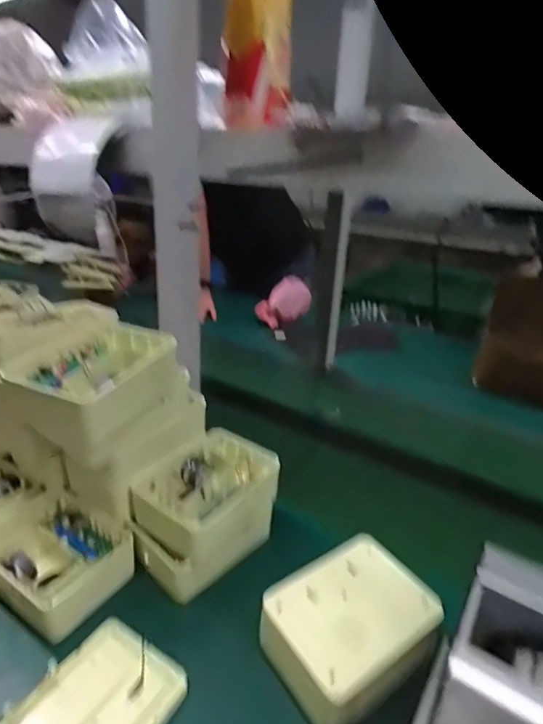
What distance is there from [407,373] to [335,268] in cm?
31.8

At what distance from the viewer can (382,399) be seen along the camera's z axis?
104.3 centimetres

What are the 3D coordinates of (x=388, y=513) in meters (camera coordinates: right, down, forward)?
(0.176, 0.226, 0.684)

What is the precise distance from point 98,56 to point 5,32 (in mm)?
148

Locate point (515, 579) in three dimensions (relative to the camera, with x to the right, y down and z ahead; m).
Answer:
(0.179, 0.159, 0.337)

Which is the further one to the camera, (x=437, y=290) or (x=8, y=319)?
(x=437, y=290)

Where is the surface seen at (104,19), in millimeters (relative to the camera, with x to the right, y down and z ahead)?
(-303, -622, 803)

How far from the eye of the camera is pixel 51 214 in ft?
2.149

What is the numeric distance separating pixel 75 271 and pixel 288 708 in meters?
1.188

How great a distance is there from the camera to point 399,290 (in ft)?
5.340

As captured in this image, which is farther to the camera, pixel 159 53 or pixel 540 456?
pixel 540 456

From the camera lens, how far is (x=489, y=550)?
1.169ft

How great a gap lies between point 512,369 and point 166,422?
623mm

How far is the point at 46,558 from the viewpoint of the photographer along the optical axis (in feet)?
1.613

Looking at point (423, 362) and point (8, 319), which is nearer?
point (8, 319)

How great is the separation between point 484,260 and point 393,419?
83.0 cm

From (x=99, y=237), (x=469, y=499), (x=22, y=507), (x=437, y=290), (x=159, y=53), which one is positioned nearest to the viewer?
(x=159, y=53)

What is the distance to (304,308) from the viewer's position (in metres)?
1.336

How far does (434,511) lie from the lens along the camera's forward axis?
0.666 meters

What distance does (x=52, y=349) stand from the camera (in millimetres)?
460

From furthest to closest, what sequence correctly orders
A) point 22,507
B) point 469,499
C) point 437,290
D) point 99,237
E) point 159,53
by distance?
1. point 99,237
2. point 437,290
3. point 469,499
4. point 22,507
5. point 159,53

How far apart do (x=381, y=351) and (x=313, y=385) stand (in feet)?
0.646

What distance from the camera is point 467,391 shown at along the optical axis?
101.5cm
